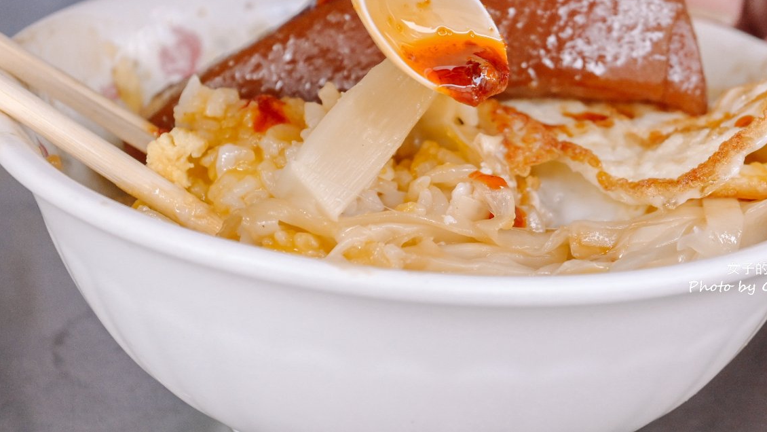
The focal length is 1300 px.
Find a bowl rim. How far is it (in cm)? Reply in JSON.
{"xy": [388, 278], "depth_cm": 17.6}
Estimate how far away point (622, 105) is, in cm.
24.5
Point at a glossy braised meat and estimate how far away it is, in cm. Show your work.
Position in the image: (536, 17)
Endpoints: (155, 102), (683, 13)
Size in the image = sqrt((683 - 155)**2 + (102 - 13)**2) = 535 px
Real size ~ 9.8 cm
Distance from the camera = focal length * real size / size in the image = 1300 * 9.8 / 535 = 23.8 cm
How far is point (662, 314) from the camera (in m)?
0.185
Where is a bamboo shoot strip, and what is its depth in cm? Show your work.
Position in the image: (356, 138)
Endpoints: (306, 197), (410, 78)
Size in the image = sqrt((410 - 306)**2 + (197 - 78)**2) = 158 px
Real size ~ 2.5 cm
Distance from the camera = focal length * real size / size in the image = 1300 * 2.5 / 158 = 20.6 cm
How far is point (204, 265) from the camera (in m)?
0.179
